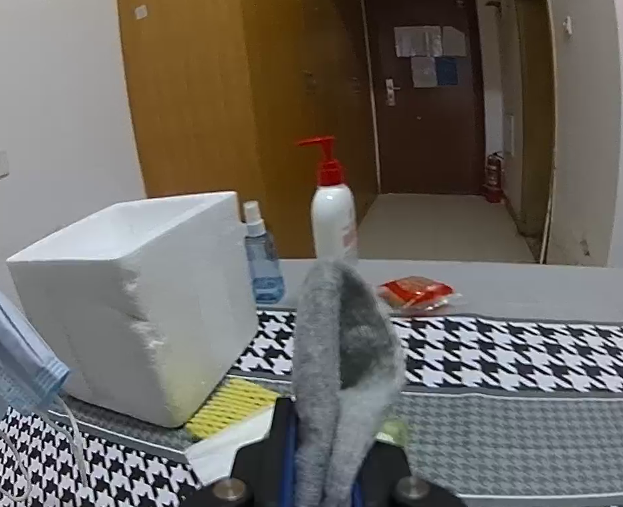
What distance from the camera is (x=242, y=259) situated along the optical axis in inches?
16.33

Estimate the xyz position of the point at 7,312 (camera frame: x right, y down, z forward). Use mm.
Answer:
(-156, 25, 166)

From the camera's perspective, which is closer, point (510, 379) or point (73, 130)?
point (510, 379)

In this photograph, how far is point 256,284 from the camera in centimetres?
51.0

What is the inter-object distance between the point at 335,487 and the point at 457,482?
0.211m

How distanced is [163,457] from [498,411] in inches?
10.90

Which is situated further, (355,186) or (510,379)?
(355,186)

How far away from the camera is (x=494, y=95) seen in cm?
331.5

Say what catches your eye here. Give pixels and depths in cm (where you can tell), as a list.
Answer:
- grey sock [341, 376]
- houndstooth-covered desk [551, 417]: 27.1 cm

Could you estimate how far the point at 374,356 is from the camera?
0.106 meters

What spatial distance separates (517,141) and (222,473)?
3.066 m

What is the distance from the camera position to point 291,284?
56.2 centimetres

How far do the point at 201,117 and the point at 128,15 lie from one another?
24.38 inches

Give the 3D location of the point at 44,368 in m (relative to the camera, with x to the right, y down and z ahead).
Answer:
(-0.138, 0.054, 0.172)

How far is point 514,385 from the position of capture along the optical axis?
0.315 meters

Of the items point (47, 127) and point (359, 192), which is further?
point (359, 192)

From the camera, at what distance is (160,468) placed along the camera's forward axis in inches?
10.83

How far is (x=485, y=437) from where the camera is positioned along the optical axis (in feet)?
0.872
